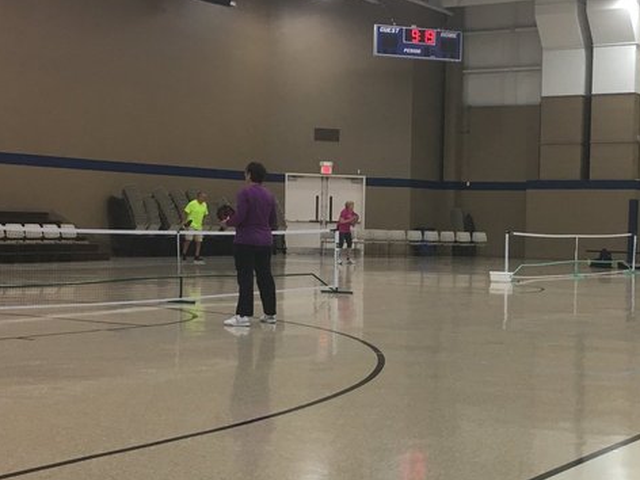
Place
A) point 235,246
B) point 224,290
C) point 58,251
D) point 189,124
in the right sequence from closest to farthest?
point 235,246 < point 224,290 < point 58,251 < point 189,124

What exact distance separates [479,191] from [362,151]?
4554 millimetres

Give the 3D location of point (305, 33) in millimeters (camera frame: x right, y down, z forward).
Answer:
(-382, -5854, 26490)

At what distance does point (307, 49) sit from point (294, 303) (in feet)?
52.6

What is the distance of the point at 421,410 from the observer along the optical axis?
5.22 metres

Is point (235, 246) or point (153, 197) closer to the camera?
point (235, 246)

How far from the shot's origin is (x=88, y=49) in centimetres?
2275

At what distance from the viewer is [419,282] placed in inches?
623

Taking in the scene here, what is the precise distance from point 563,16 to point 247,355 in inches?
856

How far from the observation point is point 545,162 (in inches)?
1092

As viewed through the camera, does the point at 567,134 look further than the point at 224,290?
Yes

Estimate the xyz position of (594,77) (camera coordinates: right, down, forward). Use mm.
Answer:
(7982, -4721, 26448)

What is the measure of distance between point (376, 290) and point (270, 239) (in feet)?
15.8

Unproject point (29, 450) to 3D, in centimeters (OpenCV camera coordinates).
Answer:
(-129, 94, 432)

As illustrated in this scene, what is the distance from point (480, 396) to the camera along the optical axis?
561cm

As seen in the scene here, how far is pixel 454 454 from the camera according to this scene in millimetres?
4216

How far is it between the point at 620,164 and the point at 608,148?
60 centimetres

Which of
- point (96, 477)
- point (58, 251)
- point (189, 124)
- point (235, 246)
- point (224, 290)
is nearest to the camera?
point (96, 477)

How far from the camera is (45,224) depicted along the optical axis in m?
21.6

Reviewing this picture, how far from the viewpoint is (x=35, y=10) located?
21.8m

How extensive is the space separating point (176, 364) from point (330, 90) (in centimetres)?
2096

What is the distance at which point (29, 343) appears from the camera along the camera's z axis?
7.85 m
